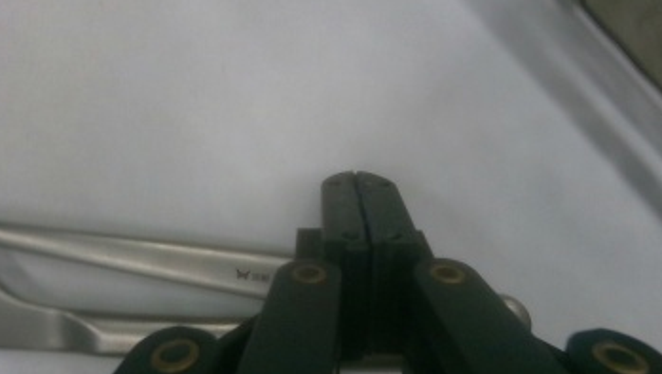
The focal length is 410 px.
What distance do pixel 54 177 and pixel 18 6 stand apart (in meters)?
0.05

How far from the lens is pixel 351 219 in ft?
0.26

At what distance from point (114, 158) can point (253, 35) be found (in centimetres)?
5.1

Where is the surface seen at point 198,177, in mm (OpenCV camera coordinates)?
(-36, -3, 110)

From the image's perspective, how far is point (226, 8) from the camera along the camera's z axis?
0.11 metres

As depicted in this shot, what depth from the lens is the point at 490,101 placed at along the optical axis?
0.12 m

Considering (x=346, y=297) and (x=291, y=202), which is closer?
(x=346, y=297)

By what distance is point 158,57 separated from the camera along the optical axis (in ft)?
0.37

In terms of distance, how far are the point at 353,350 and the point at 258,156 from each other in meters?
0.06

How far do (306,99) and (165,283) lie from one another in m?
0.06

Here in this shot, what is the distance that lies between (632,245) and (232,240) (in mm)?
108

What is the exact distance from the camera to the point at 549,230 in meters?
0.11

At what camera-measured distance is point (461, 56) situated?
116 mm

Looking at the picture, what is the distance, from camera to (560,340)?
0.11 m

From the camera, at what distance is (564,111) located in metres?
0.12

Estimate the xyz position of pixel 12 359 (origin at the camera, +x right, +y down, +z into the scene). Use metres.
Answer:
(-0.083, 0.045, 0.105)

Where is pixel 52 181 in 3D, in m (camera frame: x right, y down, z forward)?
(-0.075, -0.002, 0.108)

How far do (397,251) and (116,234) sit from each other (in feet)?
0.25

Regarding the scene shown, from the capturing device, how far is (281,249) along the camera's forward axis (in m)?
0.11
